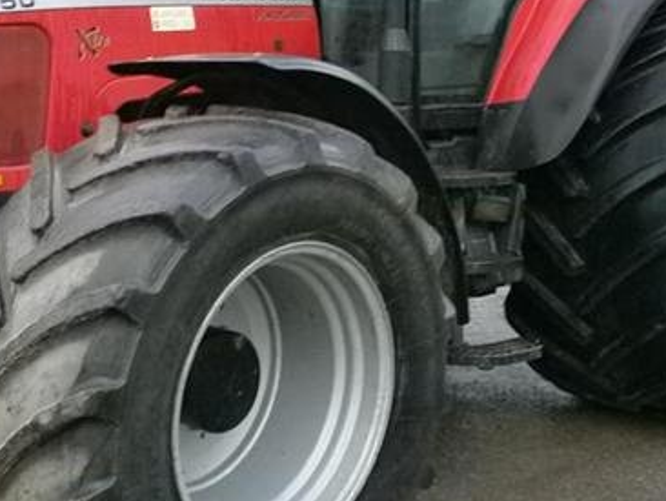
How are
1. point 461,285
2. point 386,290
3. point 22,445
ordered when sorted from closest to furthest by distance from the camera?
point 22,445, point 386,290, point 461,285

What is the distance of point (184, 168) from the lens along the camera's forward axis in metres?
2.49

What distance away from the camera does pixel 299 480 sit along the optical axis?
2953 millimetres

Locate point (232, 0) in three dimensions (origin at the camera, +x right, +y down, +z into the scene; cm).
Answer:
(-29, -72, 337)

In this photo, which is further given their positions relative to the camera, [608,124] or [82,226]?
[608,124]

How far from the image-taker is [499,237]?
393 cm

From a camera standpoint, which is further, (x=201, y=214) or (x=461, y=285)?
(x=461, y=285)

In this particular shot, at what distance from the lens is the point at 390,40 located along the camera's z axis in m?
3.69

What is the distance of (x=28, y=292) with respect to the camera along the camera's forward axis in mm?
2349

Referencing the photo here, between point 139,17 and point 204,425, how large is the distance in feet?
3.66

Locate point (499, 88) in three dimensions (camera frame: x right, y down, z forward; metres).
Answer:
(0.54, -0.53, 3.91)

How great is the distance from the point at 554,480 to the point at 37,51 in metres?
2.12

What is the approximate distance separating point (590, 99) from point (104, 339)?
2.08 m

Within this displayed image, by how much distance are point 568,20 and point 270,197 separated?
5.82ft

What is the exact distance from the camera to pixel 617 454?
4.15 metres

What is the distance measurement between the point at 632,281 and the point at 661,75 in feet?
2.29

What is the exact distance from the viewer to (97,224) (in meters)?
2.36

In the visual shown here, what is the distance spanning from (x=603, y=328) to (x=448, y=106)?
3.00 ft

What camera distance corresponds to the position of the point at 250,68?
2788mm

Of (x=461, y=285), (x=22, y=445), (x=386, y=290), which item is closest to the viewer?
(x=22, y=445)

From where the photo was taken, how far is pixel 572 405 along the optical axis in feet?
15.3

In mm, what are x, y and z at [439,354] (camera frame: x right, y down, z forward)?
(259, 253, 2990)

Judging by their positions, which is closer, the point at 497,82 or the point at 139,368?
the point at 139,368
